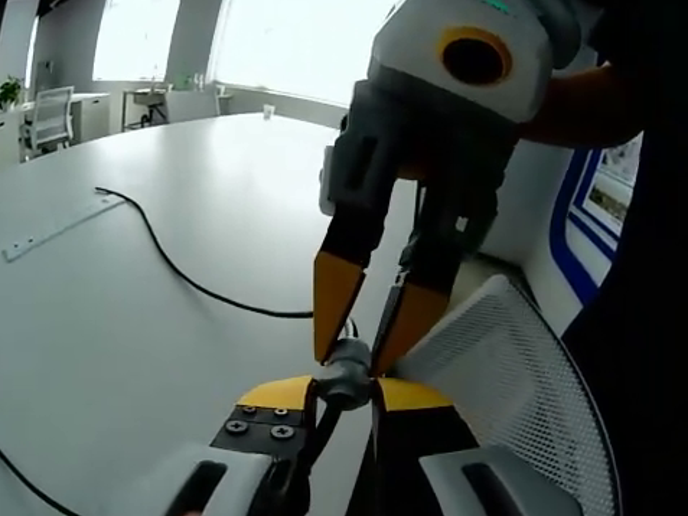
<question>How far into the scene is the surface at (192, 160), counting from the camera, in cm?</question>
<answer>79 cm.</answer>
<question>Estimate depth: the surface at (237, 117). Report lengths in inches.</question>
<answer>62 in.</answer>
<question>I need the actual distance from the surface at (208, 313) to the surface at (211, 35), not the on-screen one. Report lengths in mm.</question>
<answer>3242 mm.</answer>
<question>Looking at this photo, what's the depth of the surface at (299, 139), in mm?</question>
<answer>1325 mm.</answer>
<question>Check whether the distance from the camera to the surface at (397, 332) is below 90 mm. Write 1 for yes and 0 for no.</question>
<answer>0</answer>
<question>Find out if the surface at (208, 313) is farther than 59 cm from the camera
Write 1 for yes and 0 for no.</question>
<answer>0</answer>
